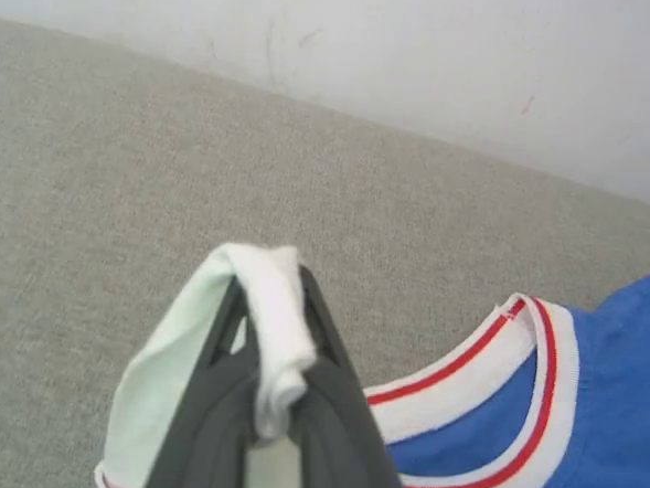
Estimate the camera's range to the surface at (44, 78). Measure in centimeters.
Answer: approx. 35.7 centimeters
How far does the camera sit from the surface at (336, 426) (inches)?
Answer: approx. 2.7 inches
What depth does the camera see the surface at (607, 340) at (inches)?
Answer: approx. 11.2 inches
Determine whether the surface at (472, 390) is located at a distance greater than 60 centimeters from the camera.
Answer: no
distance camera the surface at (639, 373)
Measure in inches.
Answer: approx. 10.6 inches
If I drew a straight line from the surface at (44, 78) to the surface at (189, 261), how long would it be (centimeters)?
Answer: approx. 19.3 centimeters
